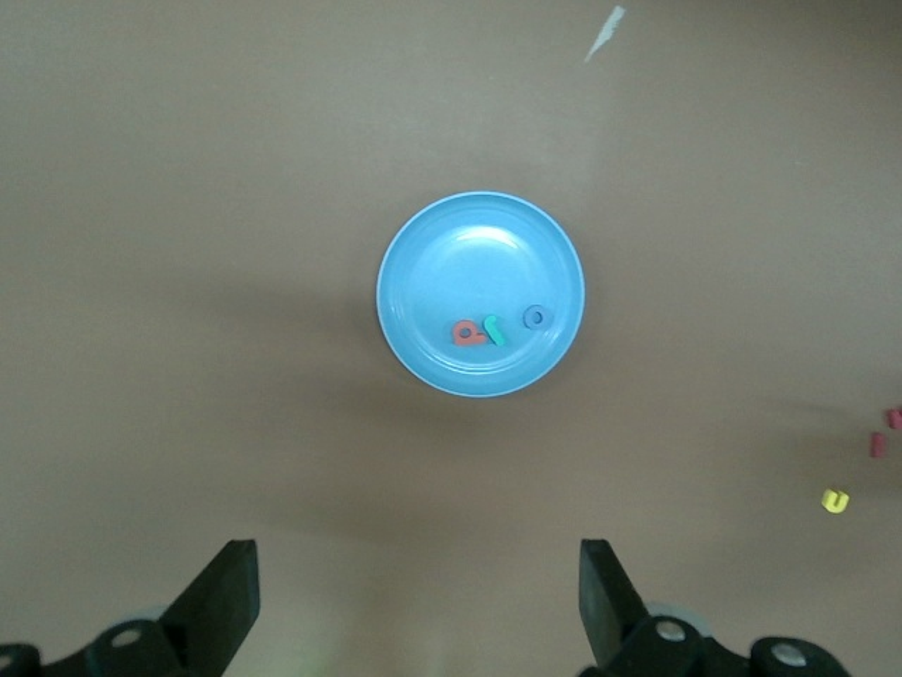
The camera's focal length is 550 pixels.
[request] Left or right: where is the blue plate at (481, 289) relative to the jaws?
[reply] Looks like right.
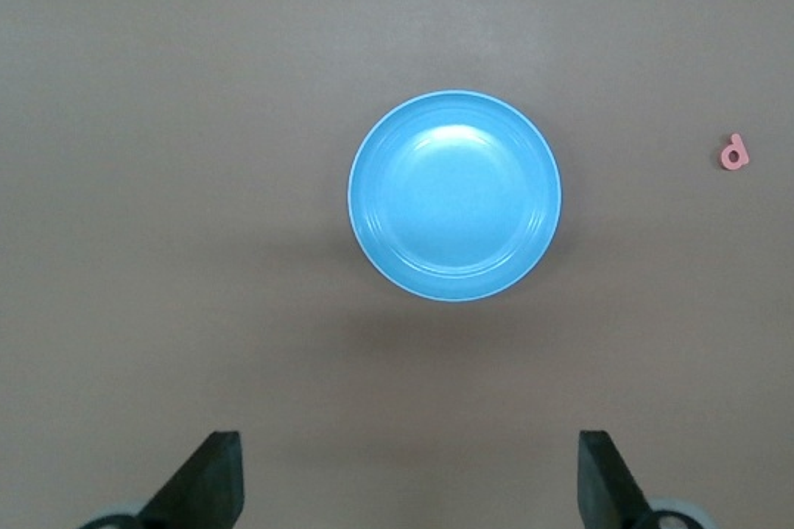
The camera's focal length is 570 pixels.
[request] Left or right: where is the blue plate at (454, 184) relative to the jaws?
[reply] Looks like right.
